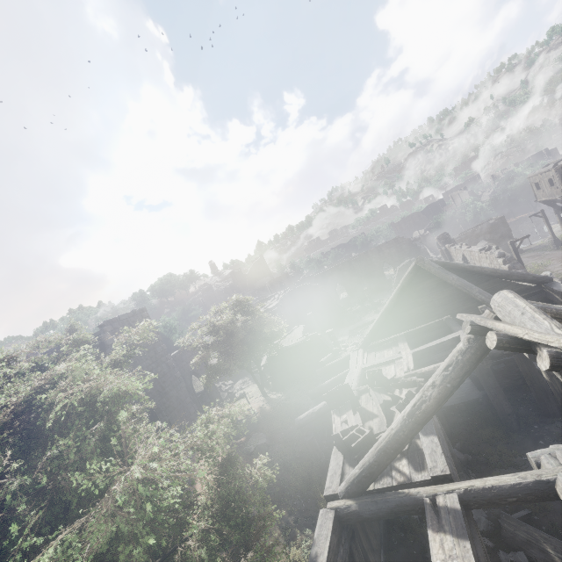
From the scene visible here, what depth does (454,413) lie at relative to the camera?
13.1 m

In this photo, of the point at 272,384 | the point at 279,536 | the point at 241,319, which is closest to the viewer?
the point at 279,536

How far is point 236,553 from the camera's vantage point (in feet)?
16.2

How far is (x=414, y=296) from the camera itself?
1390cm

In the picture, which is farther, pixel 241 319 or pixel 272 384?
pixel 272 384

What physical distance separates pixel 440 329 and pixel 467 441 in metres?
4.69

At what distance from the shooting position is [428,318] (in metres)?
13.8

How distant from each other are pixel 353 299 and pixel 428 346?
36.7m

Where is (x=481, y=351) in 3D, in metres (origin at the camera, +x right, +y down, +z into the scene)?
(3.48, 1.23, 4.88)

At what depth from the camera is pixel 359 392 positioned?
34.7 ft

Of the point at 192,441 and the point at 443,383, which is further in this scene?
the point at 192,441

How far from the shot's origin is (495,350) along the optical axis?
361 inches

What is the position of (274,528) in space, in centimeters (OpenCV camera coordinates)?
(-22, 823, 935)

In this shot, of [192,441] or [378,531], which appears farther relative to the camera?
[378,531]

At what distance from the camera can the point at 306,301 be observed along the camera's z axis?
131 feet

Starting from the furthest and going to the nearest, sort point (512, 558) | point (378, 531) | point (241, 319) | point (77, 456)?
point (241, 319) > point (378, 531) > point (512, 558) > point (77, 456)

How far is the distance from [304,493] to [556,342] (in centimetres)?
1083

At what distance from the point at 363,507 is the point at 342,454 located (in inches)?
72.4

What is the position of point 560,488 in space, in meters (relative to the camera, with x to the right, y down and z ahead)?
(4.60, 3.41, 4.62)

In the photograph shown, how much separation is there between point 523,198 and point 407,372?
8344cm

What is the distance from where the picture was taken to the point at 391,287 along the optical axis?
41.5 m

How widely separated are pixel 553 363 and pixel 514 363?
13622 millimetres

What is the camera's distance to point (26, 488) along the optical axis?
4734 millimetres
